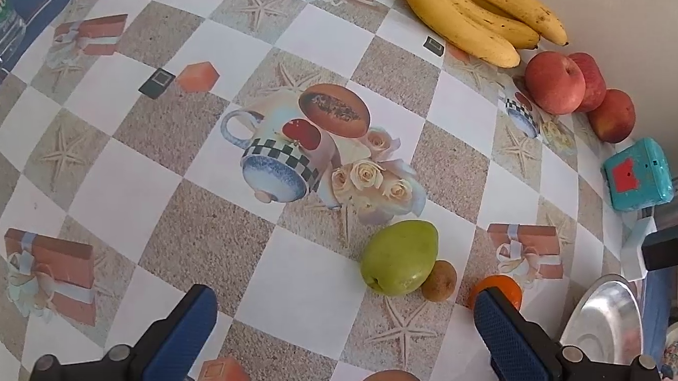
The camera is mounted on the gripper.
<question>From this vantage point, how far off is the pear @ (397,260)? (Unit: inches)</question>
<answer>6.3 in</answer>
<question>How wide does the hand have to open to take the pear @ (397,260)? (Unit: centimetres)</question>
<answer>4.3 cm</answer>
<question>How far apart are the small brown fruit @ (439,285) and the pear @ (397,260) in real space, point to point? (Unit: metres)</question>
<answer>0.039 m</answer>
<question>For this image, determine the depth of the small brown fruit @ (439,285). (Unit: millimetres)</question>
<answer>176 mm</answer>
